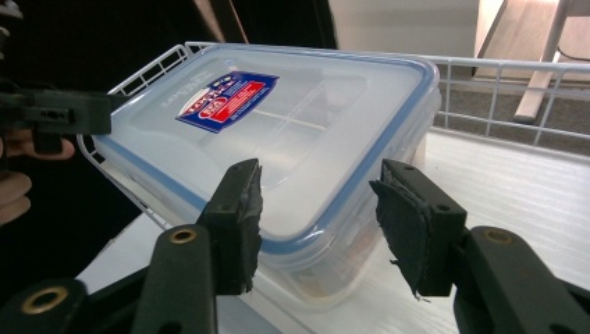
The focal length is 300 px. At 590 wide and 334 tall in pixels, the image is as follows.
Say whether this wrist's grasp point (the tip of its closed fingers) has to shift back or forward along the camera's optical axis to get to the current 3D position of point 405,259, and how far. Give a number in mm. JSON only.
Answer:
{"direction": "back", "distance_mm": 29}

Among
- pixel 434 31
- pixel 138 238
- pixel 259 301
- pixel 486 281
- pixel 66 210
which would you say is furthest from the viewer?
pixel 434 31

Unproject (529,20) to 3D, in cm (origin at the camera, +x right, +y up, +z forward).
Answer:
(133.8, 83.4, 171.0)

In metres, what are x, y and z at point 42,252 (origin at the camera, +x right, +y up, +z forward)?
(-0.861, -0.294, 1.026)

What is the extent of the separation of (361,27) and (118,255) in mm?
1670

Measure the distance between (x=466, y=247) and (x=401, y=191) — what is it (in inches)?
0.88

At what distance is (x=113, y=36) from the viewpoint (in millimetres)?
1037

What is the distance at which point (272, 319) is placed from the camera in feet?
1.111

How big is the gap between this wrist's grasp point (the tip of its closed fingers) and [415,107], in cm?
6.1

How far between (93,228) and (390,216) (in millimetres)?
1327

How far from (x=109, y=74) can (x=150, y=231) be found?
2.664 feet

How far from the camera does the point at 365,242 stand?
144 mm

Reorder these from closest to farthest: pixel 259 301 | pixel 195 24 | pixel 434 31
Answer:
pixel 259 301 < pixel 195 24 < pixel 434 31

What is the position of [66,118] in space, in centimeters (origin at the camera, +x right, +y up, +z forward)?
(-13.2, 2.8, 17.4)

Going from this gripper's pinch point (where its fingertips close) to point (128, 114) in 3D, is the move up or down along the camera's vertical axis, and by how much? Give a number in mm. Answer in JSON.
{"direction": "up", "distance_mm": 48}

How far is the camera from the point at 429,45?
1579mm

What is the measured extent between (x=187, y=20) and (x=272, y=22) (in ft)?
1.370

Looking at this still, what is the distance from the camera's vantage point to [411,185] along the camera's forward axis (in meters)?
0.084

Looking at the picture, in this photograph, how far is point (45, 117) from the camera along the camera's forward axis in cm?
17.2

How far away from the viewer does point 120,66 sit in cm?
108.1

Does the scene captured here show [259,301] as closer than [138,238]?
Yes

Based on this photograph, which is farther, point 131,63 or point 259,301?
point 131,63

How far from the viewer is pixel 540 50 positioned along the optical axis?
151.5 cm

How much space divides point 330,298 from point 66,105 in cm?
18.6

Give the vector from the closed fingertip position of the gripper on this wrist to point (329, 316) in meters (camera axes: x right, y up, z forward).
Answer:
(0.008, -0.066, 0.033)

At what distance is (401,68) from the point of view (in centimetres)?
16.2
